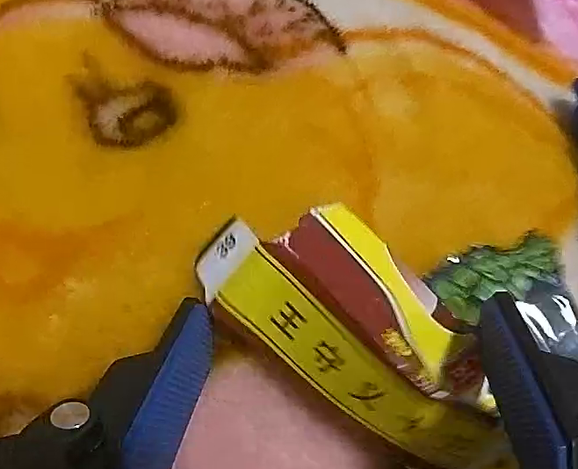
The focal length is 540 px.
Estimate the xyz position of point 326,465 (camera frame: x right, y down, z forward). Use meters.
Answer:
(0.008, 0.054, 0.118)

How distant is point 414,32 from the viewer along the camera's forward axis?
0.205m

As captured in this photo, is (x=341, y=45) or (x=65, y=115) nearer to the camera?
(x=65, y=115)

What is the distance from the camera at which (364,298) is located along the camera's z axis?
10.8cm

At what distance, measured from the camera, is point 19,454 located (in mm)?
70

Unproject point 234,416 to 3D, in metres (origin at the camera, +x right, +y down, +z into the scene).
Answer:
(-0.013, 0.041, 0.116)

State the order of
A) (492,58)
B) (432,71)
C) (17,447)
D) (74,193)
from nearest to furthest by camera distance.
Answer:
1. (17,447)
2. (74,193)
3. (432,71)
4. (492,58)

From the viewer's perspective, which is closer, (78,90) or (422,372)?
(422,372)

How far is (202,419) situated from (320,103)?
0.333 ft

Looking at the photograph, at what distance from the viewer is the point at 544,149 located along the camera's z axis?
205 mm

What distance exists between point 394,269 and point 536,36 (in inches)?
8.23

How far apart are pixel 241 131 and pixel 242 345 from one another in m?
0.060

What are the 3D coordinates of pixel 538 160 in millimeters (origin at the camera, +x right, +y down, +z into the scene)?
(100, -29, 201)

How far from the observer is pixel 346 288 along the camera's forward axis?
10.8cm

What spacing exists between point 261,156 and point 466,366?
0.079m

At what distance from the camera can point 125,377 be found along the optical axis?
0.091 m

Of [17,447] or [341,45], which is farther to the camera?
[341,45]

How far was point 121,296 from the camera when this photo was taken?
0.385ft

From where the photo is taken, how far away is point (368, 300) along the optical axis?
0.108 metres

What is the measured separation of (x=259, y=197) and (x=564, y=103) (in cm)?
17.3

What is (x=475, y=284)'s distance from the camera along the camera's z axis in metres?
0.139

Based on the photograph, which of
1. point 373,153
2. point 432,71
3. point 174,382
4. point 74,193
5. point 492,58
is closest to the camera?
point 174,382
